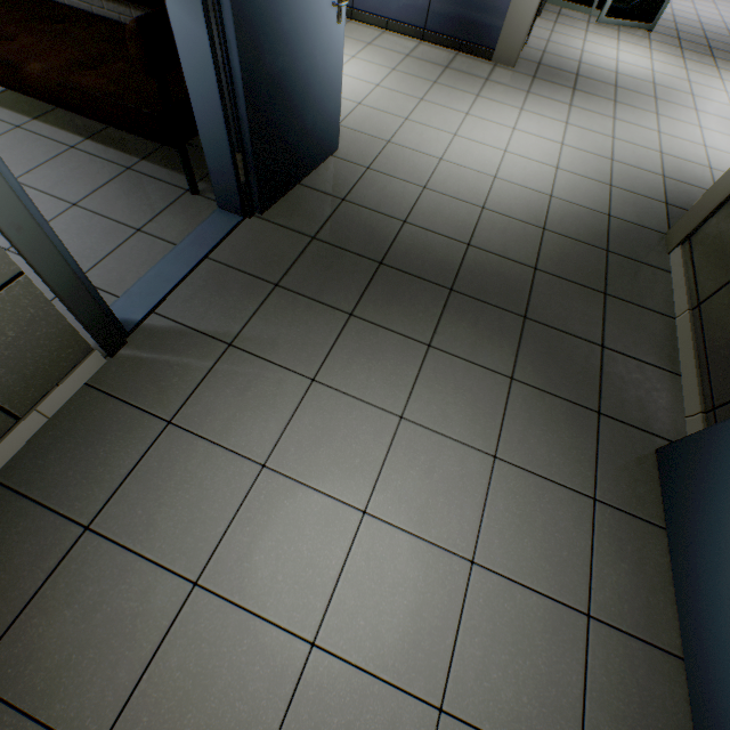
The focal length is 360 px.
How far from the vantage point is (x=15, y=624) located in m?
1.28

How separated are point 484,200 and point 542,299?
1.08 meters

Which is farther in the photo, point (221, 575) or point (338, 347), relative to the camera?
point (338, 347)

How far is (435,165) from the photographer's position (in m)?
3.17

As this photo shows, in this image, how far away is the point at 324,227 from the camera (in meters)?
2.58

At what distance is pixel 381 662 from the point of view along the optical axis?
1.34 meters

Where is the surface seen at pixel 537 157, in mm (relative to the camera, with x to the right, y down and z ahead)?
(1634, -1957, 3451)

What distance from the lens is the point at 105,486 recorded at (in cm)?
155

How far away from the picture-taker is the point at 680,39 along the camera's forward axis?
20.0 ft

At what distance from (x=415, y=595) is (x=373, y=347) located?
1210 mm

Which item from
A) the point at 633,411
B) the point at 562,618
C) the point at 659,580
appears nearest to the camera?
the point at 562,618

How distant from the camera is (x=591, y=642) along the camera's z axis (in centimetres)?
145

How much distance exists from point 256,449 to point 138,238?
1.64 metres

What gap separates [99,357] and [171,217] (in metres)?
1.16

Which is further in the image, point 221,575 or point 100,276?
point 100,276

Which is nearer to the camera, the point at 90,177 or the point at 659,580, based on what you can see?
the point at 659,580

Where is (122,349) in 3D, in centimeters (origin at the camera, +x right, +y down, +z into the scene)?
(-126, -8, 190)

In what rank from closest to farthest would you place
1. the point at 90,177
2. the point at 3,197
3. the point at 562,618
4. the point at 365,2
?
the point at 3,197 < the point at 562,618 < the point at 90,177 < the point at 365,2

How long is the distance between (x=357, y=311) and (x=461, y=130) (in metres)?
2.59

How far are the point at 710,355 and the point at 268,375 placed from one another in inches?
98.5

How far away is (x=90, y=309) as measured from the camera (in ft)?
5.37

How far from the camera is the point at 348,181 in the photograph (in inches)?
114

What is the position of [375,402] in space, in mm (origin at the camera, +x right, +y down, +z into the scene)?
(57, 193, 1903)
